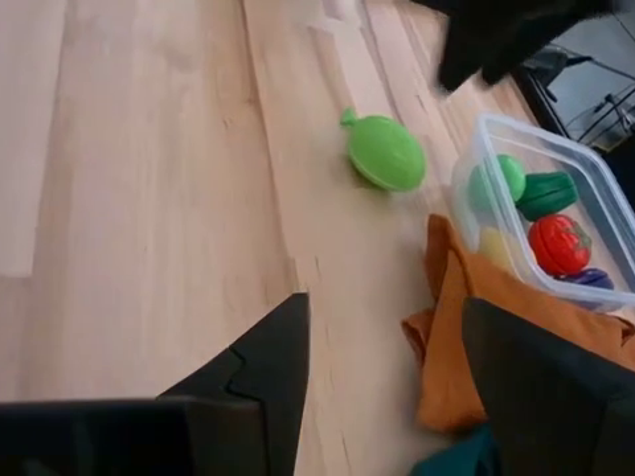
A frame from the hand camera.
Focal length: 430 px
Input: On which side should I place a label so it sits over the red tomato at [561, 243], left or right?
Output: Right
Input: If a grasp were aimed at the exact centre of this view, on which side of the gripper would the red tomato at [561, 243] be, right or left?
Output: Right
